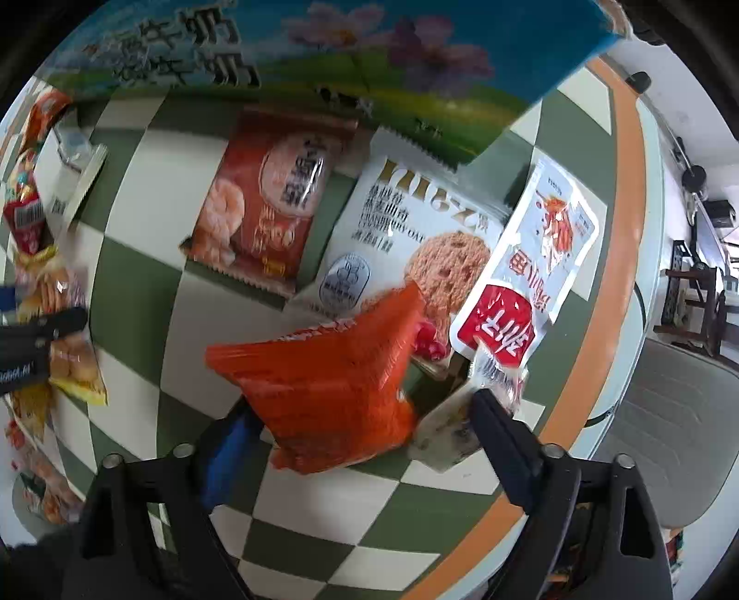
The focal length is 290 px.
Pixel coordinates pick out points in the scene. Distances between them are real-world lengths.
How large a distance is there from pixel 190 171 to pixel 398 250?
0.381ft

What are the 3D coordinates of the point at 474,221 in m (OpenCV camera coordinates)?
(0.052, -0.044, 0.126)

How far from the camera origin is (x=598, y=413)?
15.3 centimetres

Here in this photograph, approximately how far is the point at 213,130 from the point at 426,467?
220 mm

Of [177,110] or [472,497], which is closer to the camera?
[177,110]

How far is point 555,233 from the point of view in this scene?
0.417ft

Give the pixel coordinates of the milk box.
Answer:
(323, 59)

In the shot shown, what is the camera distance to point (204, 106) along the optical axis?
109 mm

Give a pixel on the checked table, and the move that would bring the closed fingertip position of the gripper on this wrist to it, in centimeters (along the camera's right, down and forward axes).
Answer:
(203, 331), offset (-8.3, -2.7, -0.3)

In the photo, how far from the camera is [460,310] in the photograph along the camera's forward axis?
0.416 feet

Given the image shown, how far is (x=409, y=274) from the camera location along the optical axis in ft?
0.414

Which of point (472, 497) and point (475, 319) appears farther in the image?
point (472, 497)

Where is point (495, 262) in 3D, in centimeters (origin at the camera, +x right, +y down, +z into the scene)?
(6.2, -2.5, 12.6)

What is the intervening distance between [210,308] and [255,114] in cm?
10.2

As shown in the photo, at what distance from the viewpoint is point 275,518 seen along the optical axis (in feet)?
0.469

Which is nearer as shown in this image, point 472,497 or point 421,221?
point 421,221

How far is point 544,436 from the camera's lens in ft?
0.488

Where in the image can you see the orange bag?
[333,383]

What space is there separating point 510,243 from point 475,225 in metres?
0.021

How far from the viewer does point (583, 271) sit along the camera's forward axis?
0.134 m
